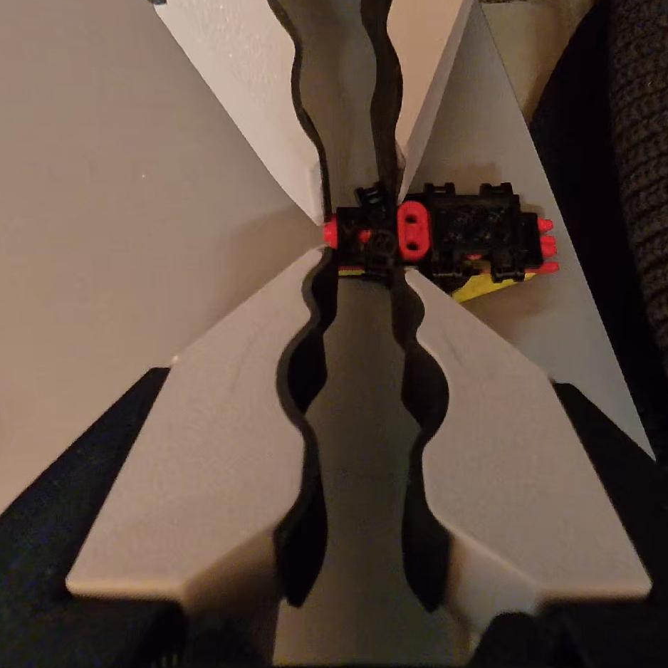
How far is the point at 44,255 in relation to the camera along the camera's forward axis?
6.72 inches

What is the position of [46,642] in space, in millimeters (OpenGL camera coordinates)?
(-29, -32, -62)

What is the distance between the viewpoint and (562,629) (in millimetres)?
61

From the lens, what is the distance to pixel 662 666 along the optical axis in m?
0.055

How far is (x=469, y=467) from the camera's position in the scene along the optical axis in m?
0.078

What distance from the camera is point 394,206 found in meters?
0.153

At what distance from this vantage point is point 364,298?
0.547 feet

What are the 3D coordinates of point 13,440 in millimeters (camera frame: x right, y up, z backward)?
(-83, -28, -158)

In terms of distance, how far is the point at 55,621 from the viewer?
0.064 m

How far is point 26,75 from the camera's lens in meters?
0.185

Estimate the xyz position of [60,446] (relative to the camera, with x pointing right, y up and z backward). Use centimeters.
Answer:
(-7.1, -2.9, -15.8)

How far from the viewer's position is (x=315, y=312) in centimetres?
11.1
